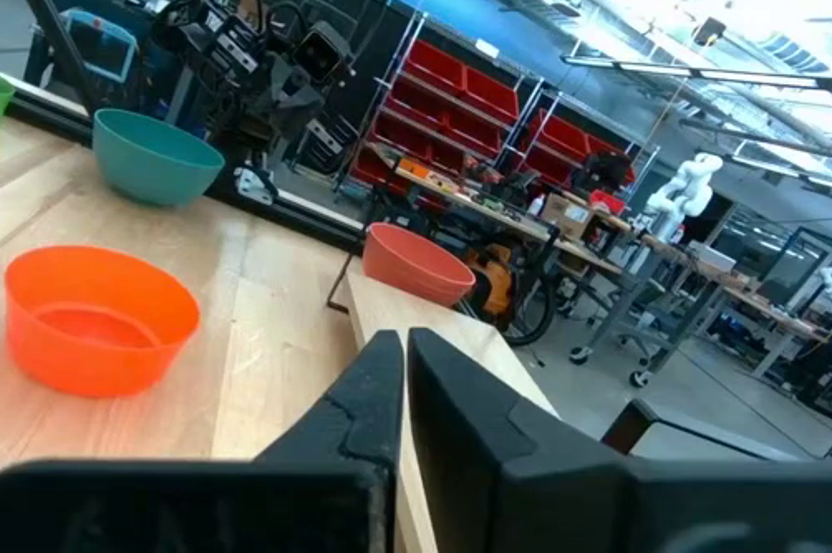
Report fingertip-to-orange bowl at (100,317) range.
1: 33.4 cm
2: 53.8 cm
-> 1: 33.4 cm
